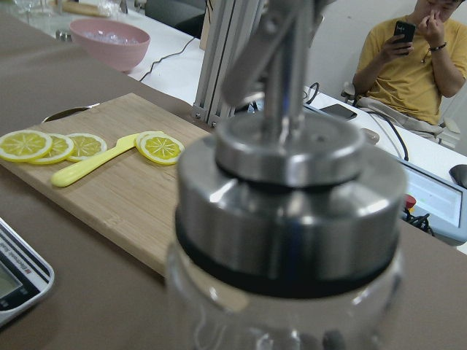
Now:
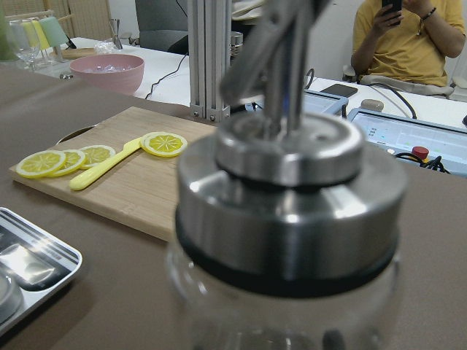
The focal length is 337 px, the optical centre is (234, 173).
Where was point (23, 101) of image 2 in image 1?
[12, 59]
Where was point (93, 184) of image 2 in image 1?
[78, 183]
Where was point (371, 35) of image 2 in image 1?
[378, 59]
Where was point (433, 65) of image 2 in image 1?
[429, 102]
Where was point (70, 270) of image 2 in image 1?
[39, 290]
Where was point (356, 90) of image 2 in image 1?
[355, 114]
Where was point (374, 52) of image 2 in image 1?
[377, 76]
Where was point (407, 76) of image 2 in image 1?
[403, 108]
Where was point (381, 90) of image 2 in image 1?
[379, 121]
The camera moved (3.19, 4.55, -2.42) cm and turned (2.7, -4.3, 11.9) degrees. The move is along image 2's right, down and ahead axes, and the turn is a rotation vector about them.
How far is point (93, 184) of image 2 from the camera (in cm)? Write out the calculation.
In image 1: (78, 183)
Lens distortion: small
Corrected for the turn = (78, 183) rotated by (-2.7, 4.3, -11.9) degrees = (114, 227)
Parallax in y = 227 − 184 = 43 px
Pixels from centre = 227 − 173 = 54 px
Depth = (focal length × move down − pixels from centre × move ahead) / parallax = (337 × 4.55 − 54 × (-2.42)) / 43 = (1533.35 − (-130.68)) / 43 = 1664.03 / 43 = 38.7 cm
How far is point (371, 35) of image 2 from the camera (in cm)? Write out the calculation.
In image 1: (378, 59)
Lens distortion: small
Corrected for the turn = (378, 59) rotated by (-2.7, 4.3, -11.9) degrees = (380, 43)
Parallax in x = 380 − 371 = 9 px, too small to triangulate
Estimated depth ≈ 153.0 cm
